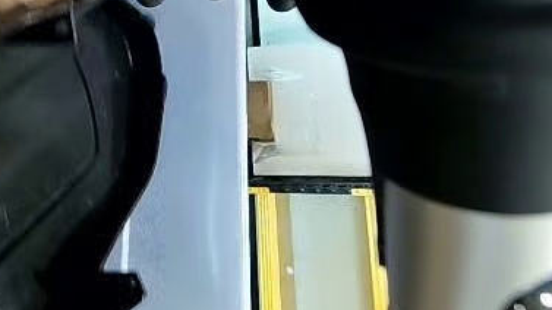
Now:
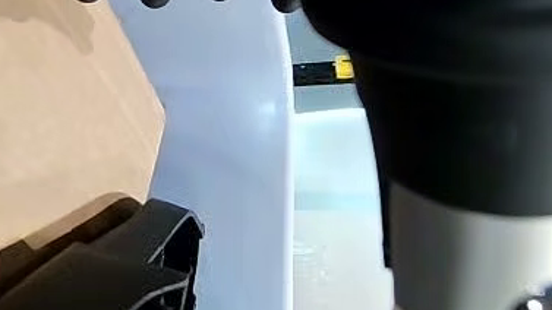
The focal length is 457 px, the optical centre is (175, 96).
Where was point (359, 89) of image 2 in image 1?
on the gripper
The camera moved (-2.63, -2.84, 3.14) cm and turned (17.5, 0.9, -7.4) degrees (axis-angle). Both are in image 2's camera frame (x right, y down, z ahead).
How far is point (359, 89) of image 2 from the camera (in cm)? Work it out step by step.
Match in image 1: it moves with the camera, so can't triangulate
Depth by eye ≈ 6.6 cm
